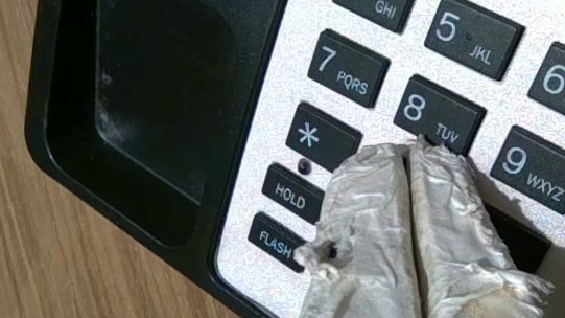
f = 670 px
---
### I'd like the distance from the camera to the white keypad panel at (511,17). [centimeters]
About 11.1 centimeters.

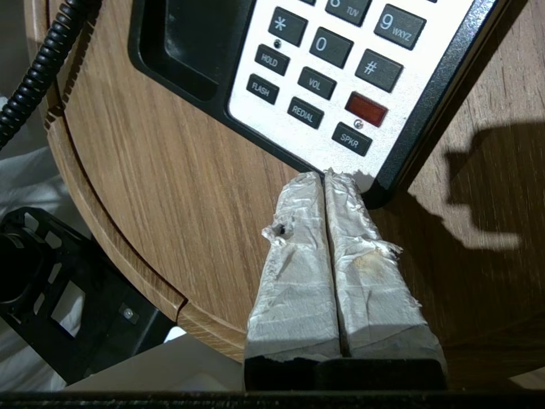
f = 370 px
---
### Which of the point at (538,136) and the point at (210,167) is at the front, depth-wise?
The point at (538,136) is closer to the camera.

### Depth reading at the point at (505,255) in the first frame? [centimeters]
It's 9.3 centimeters away.

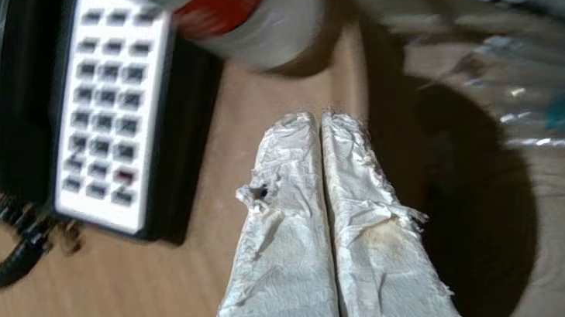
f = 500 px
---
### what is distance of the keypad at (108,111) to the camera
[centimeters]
Roughly 29.8 centimeters from the viewpoint.

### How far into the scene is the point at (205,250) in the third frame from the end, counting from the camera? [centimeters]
The point at (205,250) in the third frame from the end sits about 16.3 centimeters away.

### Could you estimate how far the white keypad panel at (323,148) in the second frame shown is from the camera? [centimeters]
Somewhere near 15.0 centimeters.

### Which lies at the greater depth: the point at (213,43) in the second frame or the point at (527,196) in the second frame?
The farther one is the point at (213,43) in the second frame.

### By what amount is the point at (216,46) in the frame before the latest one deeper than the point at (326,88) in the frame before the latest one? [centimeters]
About 3.6 centimeters.

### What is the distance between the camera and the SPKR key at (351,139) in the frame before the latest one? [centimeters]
14.1 centimeters, roughly.

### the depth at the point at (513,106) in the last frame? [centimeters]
The point at (513,106) in the last frame sits about 70.1 centimeters away.

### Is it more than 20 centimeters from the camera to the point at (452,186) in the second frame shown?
No

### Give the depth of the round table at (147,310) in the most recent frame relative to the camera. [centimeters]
Depth: 31.6 centimeters.

